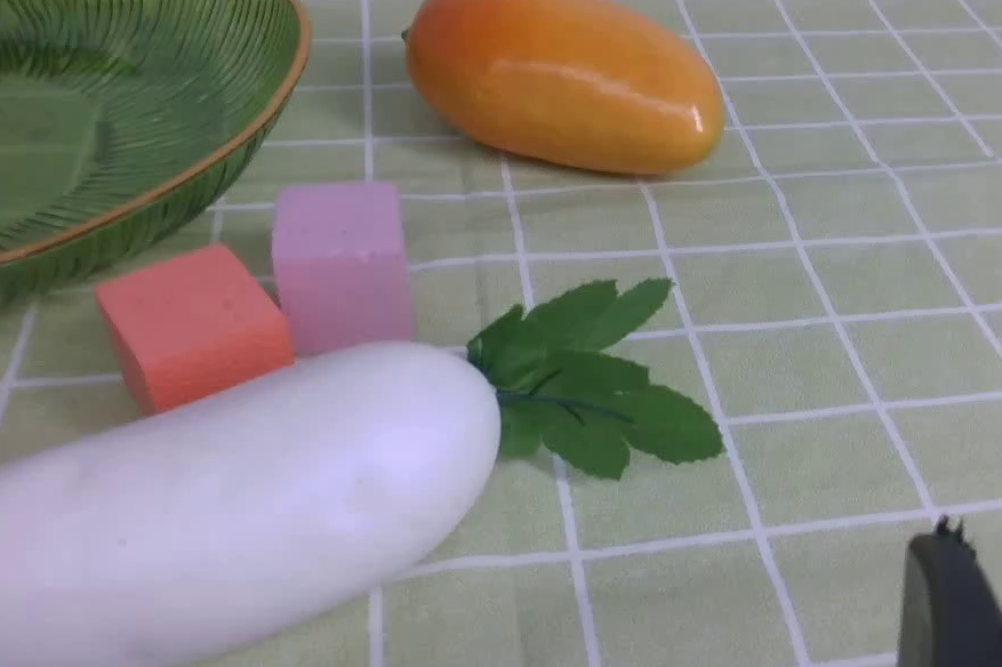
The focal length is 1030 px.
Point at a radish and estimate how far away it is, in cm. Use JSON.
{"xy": [195, 517], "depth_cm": 20.0}
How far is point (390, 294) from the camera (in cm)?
29.4
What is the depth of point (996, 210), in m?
0.386
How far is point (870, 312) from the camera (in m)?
0.337
